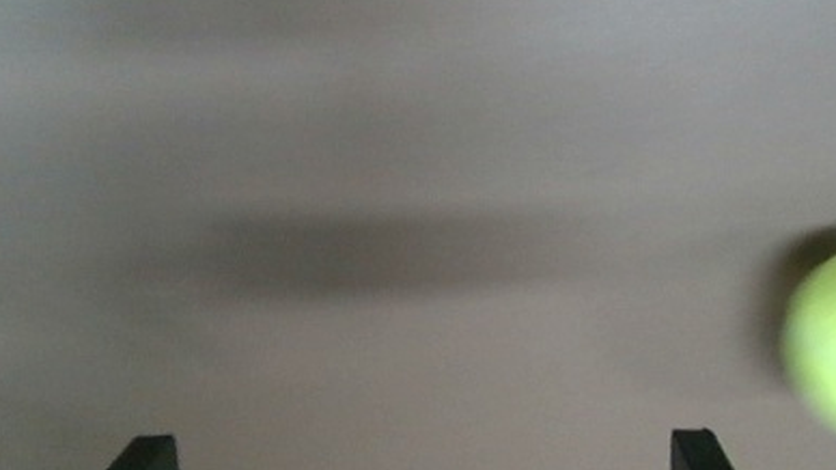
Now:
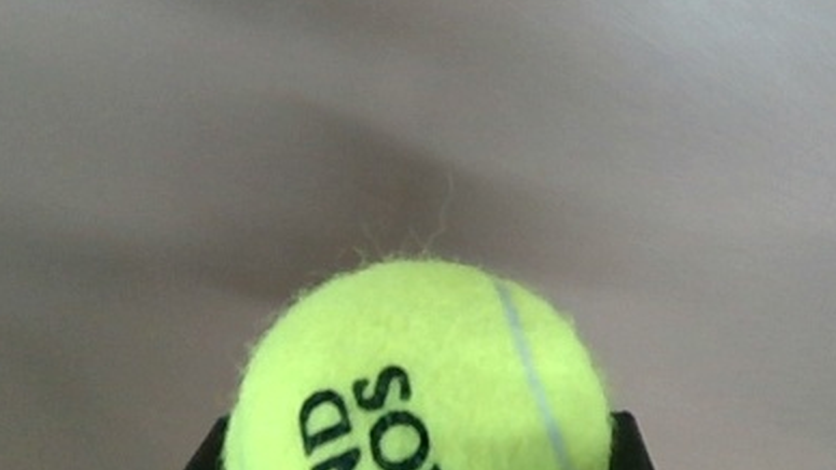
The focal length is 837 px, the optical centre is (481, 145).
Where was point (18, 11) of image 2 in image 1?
[189, 107]
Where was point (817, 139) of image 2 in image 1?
out of view
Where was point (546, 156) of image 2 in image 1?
[717, 90]
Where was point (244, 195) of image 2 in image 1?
[447, 213]
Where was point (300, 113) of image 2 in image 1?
[480, 120]
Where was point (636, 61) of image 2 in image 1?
out of view
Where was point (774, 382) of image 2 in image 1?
out of view
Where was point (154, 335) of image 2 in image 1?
[395, 370]
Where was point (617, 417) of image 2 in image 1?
on the gripper
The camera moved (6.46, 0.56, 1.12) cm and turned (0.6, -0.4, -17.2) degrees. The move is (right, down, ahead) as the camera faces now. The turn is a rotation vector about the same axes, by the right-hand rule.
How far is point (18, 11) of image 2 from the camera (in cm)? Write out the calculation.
Match in image 1: (189, 107)
Lens distortion: small
Corrected for the turn = (189, 107) rotated by (-0.6, 0.4, 17.2) degrees = (219, 32)
Disparity in x = 219 - 18 = 201 px
Pixels from centre = 219 - 481 = -262 px
Depth = (focal length × move right - pixels from centre × move ahead) / disparity = (837 × 6.46 - (-262) × 1.12) / 201 = (5407.02 - (-293.44)) / 201 = 5700.46 / 201 = 28.4 cm
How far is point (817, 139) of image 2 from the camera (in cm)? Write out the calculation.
Match in image 1: out of view, so can't triangulate
Estimated depth ≈ 27.4 cm
